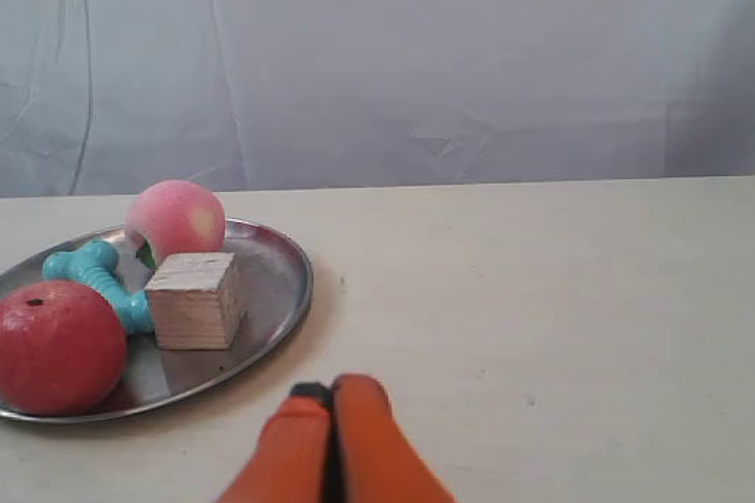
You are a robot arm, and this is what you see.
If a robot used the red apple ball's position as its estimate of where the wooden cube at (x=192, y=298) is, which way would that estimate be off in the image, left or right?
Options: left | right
left
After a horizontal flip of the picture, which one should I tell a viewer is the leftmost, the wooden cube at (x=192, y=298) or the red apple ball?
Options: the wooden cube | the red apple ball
the wooden cube
